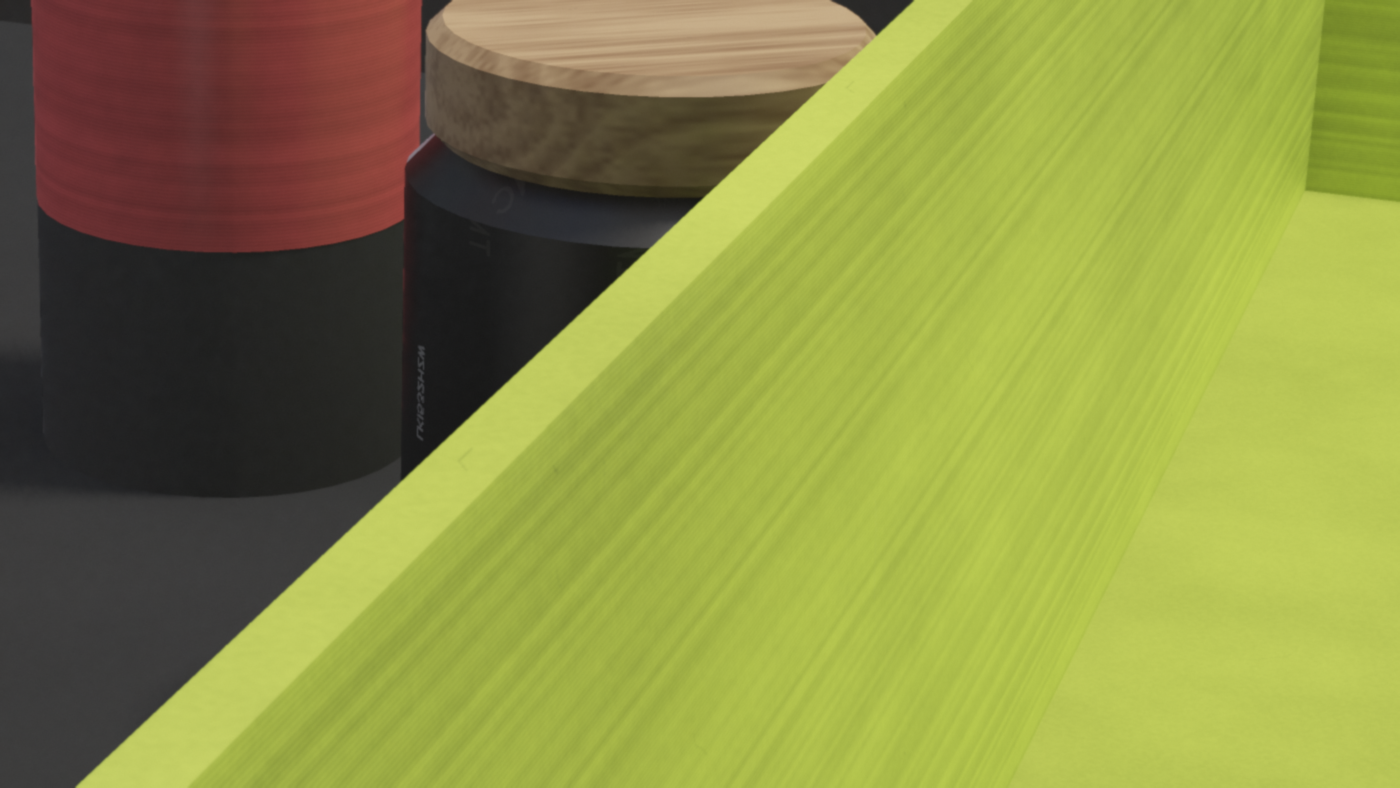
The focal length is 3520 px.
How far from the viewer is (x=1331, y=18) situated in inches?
27.70

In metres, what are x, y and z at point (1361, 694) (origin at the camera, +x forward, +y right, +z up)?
(0.487, 0.091, -0.042)

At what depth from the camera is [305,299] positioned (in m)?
0.538

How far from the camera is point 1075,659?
49.4 cm

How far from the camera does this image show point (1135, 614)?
0.510m

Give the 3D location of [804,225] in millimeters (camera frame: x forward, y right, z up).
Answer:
(306, 9, 15)

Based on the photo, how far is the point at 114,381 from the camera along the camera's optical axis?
543mm

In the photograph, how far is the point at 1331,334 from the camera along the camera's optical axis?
632mm

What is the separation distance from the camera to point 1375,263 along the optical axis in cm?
67.2

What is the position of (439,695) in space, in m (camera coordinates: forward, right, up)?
(0.228, -0.017, -0.020)

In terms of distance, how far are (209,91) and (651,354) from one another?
270 millimetres

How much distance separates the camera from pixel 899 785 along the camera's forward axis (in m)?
0.384

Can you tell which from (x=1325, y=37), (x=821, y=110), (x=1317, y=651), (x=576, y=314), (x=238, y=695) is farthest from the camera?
(x=1325, y=37)

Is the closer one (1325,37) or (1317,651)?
(1317,651)

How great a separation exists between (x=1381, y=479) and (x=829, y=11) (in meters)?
0.160

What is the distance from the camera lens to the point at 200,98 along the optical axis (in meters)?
0.523

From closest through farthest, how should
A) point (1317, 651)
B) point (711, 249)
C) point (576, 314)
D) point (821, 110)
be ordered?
point (711, 249) → point (821, 110) → point (576, 314) → point (1317, 651)

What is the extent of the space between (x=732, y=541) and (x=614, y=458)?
4.0cm

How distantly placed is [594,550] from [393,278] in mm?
298

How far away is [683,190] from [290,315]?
0.132 meters

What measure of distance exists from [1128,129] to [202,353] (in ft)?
0.491

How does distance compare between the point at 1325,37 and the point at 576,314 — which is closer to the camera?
the point at 576,314
